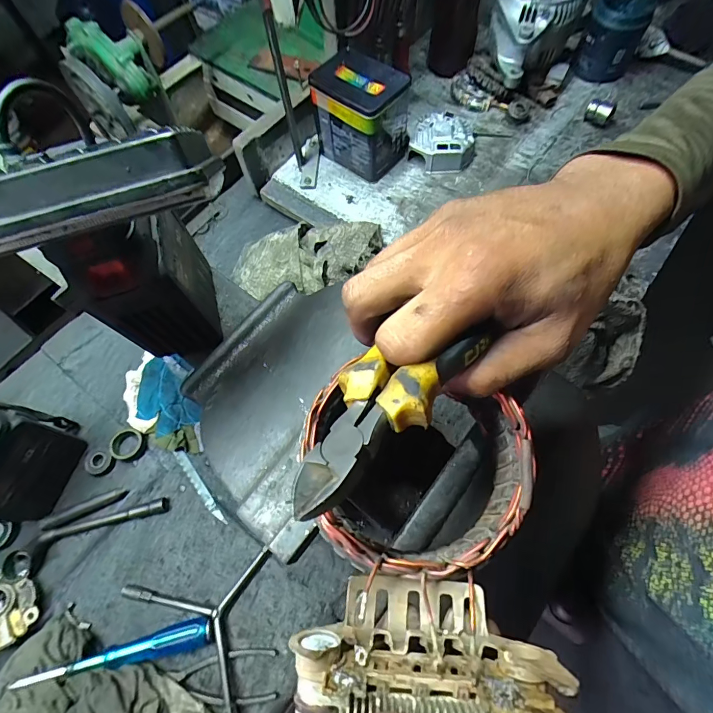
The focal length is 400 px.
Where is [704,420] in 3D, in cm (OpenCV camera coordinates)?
(26.1, 4.8, 29.8)

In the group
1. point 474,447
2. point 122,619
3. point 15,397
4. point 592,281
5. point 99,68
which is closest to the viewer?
point 592,281

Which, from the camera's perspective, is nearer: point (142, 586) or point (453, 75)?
point (142, 586)

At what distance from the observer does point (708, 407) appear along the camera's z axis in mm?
298

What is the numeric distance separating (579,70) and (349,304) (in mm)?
797

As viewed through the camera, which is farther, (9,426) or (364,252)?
(364,252)

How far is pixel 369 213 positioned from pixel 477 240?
1.681ft

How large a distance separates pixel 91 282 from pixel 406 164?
1.788ft

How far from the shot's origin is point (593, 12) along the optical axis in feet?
2.144

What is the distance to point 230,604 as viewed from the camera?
1.497 ft

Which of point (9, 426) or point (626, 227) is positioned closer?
point (626, 227)

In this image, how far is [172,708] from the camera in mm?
407

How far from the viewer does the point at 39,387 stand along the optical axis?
571 mm

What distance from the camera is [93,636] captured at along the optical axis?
45.5cm

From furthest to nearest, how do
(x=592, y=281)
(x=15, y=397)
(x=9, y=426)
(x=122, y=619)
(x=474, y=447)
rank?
(x=15, y=397) > (x=122, y=619) > (x=9, y=426) > (x=474, y=447) > (x=592, y=281)

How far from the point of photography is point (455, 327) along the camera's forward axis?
0.161 metres

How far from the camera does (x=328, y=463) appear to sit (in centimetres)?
15.2

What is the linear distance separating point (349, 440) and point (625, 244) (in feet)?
0.472

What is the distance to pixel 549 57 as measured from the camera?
0.682 meters

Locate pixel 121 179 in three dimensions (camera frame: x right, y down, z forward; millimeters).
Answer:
(-102, -76, 171)

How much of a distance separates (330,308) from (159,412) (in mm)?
361

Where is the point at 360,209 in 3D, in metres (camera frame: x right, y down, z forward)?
(0.007, -0.236, 0.636)

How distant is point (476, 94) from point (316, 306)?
24.39 inches
